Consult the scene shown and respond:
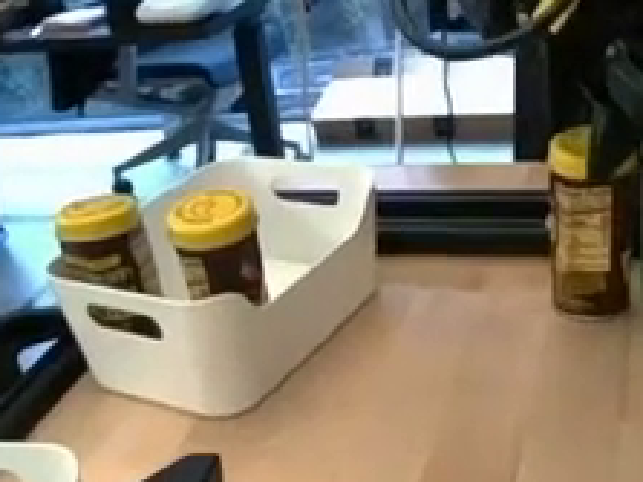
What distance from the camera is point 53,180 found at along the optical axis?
3.469 m

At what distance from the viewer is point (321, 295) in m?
0.577

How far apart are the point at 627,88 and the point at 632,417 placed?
0.169 m

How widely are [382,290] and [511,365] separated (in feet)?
0.434

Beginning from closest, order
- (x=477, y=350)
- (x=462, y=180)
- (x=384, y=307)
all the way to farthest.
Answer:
(x=477, y=350) → (x=384, y=307) → (x=462, y=180)

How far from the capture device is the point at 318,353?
581 millimetres

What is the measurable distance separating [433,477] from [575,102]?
238 mm

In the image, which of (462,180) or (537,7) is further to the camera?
(462,180)

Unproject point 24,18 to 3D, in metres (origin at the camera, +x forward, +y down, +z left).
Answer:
(2.151, -0.484, 0.652)

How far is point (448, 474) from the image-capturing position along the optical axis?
46.0 cm

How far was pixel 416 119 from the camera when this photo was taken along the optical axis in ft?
10.878

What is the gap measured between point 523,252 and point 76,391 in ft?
1.037

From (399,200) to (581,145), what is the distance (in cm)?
21.2

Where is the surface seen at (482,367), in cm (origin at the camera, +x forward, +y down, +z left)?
(54.1, 7.5, -9.5)

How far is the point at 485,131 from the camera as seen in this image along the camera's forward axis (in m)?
3.037

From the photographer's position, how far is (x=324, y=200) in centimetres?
66.3

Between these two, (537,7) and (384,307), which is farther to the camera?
(384,307)

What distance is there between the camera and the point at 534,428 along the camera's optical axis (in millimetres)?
483

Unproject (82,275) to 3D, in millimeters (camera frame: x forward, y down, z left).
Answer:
(544, 21, 137)

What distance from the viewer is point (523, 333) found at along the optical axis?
56.6cm

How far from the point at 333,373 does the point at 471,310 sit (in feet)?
0.346

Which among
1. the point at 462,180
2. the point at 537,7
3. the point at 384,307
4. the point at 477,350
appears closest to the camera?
the point at 537,7
